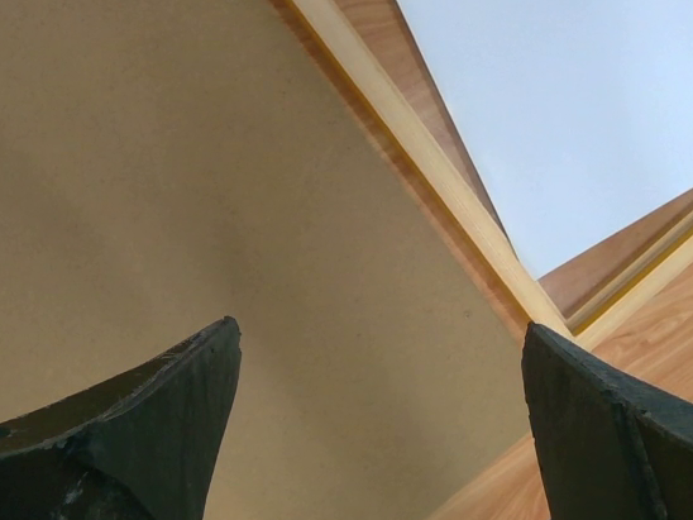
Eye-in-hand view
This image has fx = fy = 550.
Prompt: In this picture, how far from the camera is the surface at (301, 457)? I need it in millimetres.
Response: 332 millimetres or so.

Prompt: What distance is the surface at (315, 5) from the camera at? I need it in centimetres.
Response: Estimated at 27.6 centimetres.

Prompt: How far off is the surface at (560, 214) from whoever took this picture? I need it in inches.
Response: That's 12.9 inches.

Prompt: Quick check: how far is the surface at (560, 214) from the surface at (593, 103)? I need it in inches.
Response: I get 2.7 inches.

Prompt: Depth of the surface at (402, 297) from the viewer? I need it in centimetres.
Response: It's about 32.3 centimetres away.

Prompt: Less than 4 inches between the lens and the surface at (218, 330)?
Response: no

